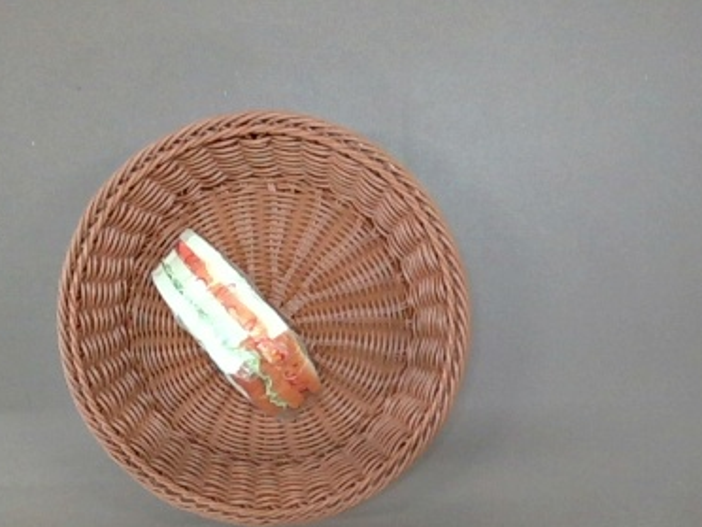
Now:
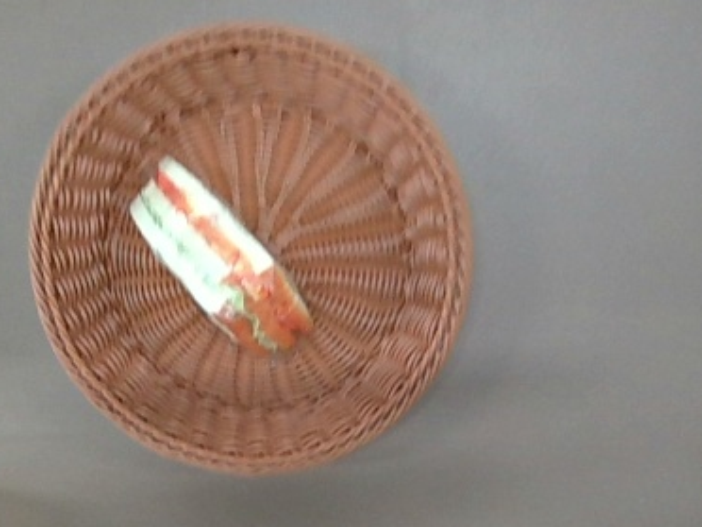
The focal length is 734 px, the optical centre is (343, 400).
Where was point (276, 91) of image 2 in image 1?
[290, 172]
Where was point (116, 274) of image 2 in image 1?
[136, 336]
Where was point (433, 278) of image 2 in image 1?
[433, 343]
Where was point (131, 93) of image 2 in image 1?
[157, 172]
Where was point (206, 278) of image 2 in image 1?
[225, 341]
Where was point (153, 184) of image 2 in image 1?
[175, 253]
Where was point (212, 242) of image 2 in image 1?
[230, 308]
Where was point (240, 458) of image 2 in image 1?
[250, 510]
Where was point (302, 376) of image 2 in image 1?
[309, 433]
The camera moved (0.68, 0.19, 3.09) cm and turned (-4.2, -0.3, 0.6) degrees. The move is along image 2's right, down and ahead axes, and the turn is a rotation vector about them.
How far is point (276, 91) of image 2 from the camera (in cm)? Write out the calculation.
Match in image 1: (290, 172)
Lens distortion: small
Without the rotation = (290, 172) rotated by (4.2, 0.3, -0.6) degrees = (290, 112)
Shift in y = 112 - 91 = 21 px
Pixels from centre = 112 - 400 = -288 px
Depth = (focal length * move down - pixels from centre * move ahead) / shift = (734 * 0.19 - (-288) * 3.09) / 21 = (139.46 - (-889.92)) / 21 = 1029.38 / 21 = 49.0 cm
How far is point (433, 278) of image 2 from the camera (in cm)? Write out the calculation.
Match in image 1: (433, 343)
Lens distortion: small
Without the rotation = (433, 343) rotated by (4.2, 0.3, -0.6) degrees = (437, 287)
Shift in y = 287 - 278 = 9 px, too small to triangulate
Estimated depth ~ 49.8 cm
